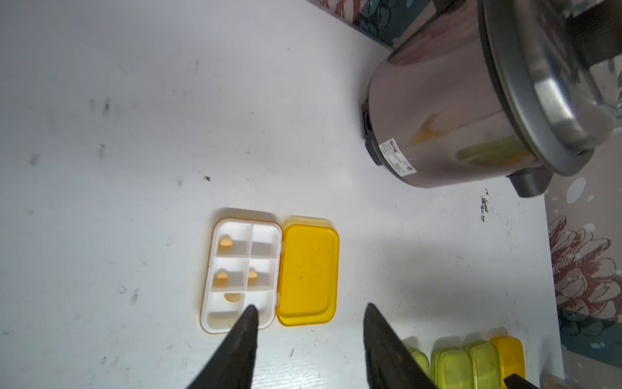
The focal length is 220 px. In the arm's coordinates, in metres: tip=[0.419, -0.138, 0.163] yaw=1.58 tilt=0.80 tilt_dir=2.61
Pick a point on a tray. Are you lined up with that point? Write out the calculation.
Tray: at (242, 276)
Where the gripper would land, going straight down: (244, 270)
Error right in the picture ~ -0.001 m
Error up in the picture ~ -0.006 m
Picture right, in the arm's axes = (cos(yaw), sin(yaw)) = (cos(1.58), sin(1.58)) = (-0.009, 1.000)
Picture up, in the arm's axes = (-sin(yaw), cos(yaw)) = (-1.000, -0.009)
Move = error right * picture right + error up * picture up = -0.001 * (-0.009, 1.000) + (-0.006) * (-1.000, -0.009) = (0.006, -0.001) m
New position = tip + move = (0.419, -0.138) + (0.006, -0.001) = (0.425, -0.139) m
Distance to move = sqrt(0.006**2 + (-0.001)**2) = 0.006 m
Lined up (within 0.02 m)? 0.006 < 0.02, so yes
